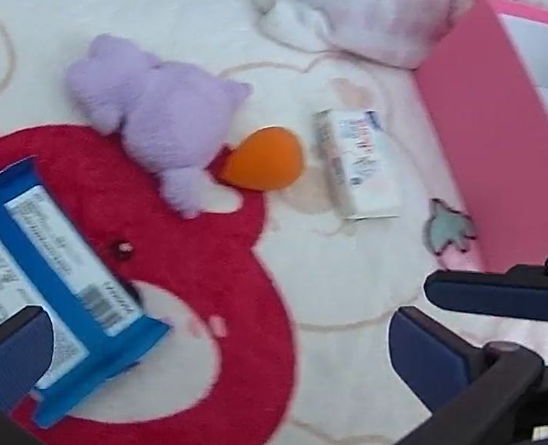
Q1. Compute the depth of the blue packet near (39, 279) in camera coordinates. Give it in centimetres. Use a full sentence.
A1. In camera coordinates, the blue packet near (39, 279) has a depth of 26.8 cm.

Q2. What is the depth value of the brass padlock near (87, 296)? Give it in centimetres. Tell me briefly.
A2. I can't spot any brass padlock.

Q3. Depth of pixel (95, 184) from the viewer? Give it in centimetres. Tell me briefly.
A3. The picture puts pixel (95, 184) at a depth of 32.2 cm.

Q4. Point to the pink box.
A4. (478, 138)

